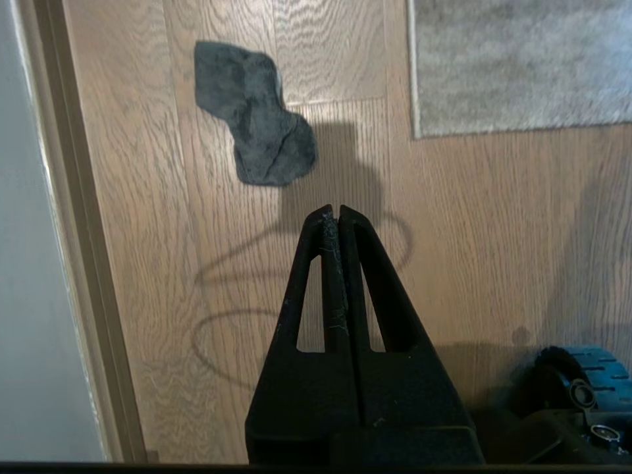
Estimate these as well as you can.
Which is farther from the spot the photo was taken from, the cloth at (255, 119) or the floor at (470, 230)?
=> The floor.
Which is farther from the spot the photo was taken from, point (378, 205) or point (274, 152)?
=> Point (378, 205).
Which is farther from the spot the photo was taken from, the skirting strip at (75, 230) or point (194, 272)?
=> Point (194, 272).
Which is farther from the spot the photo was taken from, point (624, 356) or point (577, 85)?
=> Point (624, 356).
